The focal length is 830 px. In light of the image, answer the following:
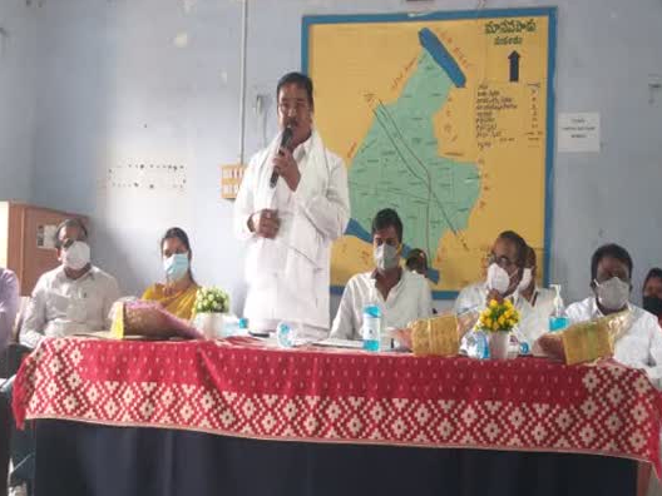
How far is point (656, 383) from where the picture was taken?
2990 mm

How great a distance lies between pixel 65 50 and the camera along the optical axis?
5.59 metres

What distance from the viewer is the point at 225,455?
7.88ft

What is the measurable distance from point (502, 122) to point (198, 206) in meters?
1.97

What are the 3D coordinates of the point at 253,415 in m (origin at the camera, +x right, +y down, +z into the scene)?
(-0.22, 0.47, 2.34)

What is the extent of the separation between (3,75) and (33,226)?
1.08m

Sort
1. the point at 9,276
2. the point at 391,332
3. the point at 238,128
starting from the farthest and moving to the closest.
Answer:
the point at 238,128, the point at 9,276, the point at 391,332

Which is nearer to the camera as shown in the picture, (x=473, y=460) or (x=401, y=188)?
(x=473, y=460)

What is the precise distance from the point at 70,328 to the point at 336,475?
2.30 m

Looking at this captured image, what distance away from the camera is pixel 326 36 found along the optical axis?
16.7ft

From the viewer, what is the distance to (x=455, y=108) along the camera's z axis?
4.89 metres

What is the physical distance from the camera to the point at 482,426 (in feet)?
7.29

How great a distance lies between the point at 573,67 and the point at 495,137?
23.5 inches

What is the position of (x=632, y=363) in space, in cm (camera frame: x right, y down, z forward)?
(116, 45, 317)

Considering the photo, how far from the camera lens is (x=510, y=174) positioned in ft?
15.8

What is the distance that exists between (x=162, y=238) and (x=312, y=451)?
10.5 feet

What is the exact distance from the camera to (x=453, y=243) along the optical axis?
489 cm

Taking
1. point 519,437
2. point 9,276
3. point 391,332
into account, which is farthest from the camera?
point 9,276

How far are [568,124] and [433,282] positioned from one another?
3.96ft

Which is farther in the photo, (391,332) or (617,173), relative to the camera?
(617,173)

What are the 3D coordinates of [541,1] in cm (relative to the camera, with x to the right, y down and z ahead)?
(123, -144, 480)

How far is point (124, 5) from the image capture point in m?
5.49

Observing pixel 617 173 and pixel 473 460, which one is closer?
pixel 473 460
